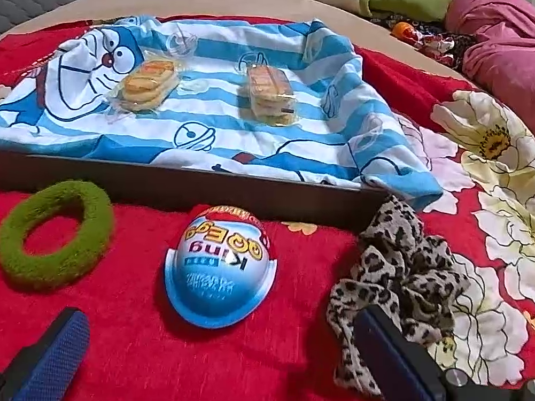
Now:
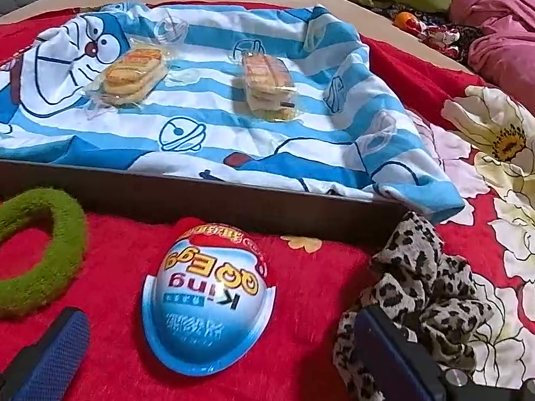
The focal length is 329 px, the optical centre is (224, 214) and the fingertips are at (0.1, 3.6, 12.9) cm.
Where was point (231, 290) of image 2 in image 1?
[240, 254]
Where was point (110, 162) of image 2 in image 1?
[134, 157]
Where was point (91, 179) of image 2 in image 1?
[117, 172]
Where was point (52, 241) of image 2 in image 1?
[82, 224]
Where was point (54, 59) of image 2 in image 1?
[75, 68]
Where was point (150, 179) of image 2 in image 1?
[169, 171]
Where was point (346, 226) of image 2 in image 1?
[338, 213]
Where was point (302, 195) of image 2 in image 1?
[299, 185]
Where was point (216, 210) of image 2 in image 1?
[226, 199]
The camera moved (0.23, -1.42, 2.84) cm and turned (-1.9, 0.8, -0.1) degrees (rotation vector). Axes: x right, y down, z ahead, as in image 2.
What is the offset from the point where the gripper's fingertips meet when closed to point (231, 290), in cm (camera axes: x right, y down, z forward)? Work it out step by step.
Same point in image 1: (240, 254)
Lens distortion: small
Corrected for the turn = (240, 254) rotated by (1.9, -0.8, 0.1) degrees = (235, 243)
Shift in y = 243 - 290 = -47 px
Pixels from centre = 243 - 214 = 29 px
Depth = (focal length × move down - pixels from centre × move ahead) / shift = (329 × (-1.42) - 29 × 2.84) / (-47) = (-467.18 - 82.36) / (-47) = -549.54 / (-47) = 11.7 cm
Right of the camera = (x - centre x) × depth / focal length = (231 - 224) × 11.7 / 329 = 0.2 cm
Down from the camera = (y - centre y) × depth / focal length = (290 - 214) × 11.7 / 329 = 2.7 cm
Offset = (right, down, depth) - fingertips = (0.2, 2.7, 11.7) - (0.1, 3.6, 12.9) = (0.1, -0.9, -1.2) cm
If I closed now, would that point be between the fingertips? maybe
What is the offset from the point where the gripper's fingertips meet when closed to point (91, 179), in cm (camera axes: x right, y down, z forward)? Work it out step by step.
Same point in image 1: (117, 172)
Lens distortion: too large to triangulate
Depth by eye ≈ 16.4 cm
Right of the camera ≈ -7.1 cm
Down from the camera ≈ -1.9 cm
Offset = (right, down, depth) - fingertips = (-7.1, -1.9, 16.4) - (0.1, 3.6, 12.9) = (-7.2, -5.5, 3.5) cm
If I closed now, would that point be between the fingertips? no
